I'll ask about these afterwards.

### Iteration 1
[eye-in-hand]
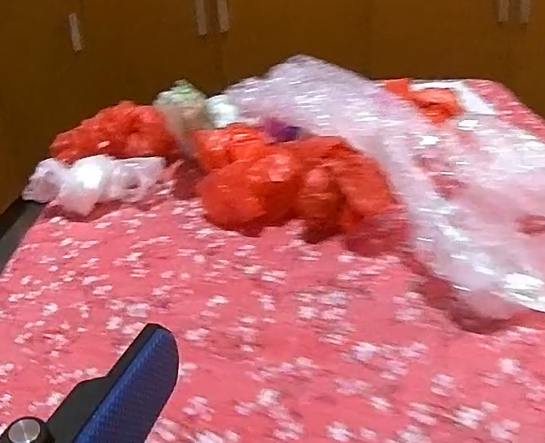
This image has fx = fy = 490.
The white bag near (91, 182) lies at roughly 41.1 cm from the camera.
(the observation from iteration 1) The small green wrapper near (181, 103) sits 38.7 cm from the camera.
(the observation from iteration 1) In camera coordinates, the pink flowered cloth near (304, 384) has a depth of 24.6 cm.

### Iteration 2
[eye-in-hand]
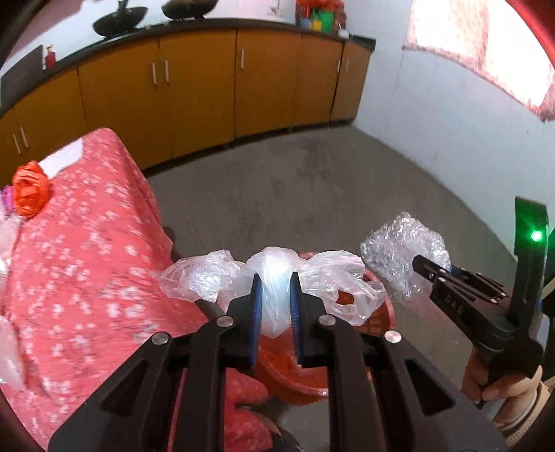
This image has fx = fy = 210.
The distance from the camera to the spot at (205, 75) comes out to 77.6 cm.

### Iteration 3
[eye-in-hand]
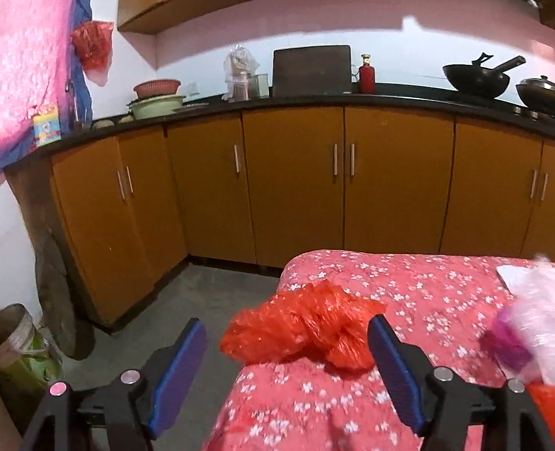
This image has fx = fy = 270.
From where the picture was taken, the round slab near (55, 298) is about 71.2 cm away.
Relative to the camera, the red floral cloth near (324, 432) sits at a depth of 15.9 cm.
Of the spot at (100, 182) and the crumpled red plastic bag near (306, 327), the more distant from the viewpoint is the spot at (100, 182).
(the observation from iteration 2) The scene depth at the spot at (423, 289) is 14.8 cm.
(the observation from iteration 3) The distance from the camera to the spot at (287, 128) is 92.2 cm.
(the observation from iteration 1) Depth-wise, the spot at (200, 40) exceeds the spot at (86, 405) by 107.9 cm.
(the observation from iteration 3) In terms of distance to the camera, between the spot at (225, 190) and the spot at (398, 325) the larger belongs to the spot at (225, 190).
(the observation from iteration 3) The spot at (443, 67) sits 85.5 cm from the camera.
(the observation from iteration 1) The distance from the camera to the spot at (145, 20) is 115.7 cm.
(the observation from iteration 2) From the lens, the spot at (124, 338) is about 7.1 cm away.
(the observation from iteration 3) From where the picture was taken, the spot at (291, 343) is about 21.0 cm away.
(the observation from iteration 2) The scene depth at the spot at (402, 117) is 128.1 cm.
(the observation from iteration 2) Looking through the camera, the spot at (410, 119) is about 123.1 cm away.
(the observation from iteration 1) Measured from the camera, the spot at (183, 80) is 123.0 cm away.
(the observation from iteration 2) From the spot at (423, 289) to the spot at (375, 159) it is 133.9 cm.
